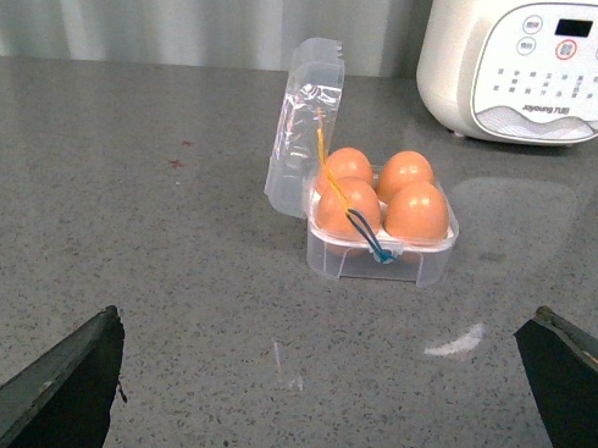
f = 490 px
The egg at pixel column 417, row 214 lies at roughly thirty centimetres from the camera.
To be in line with the egg at pixel column 417, row 214, the fingertips should slide eight centimetres to the right.
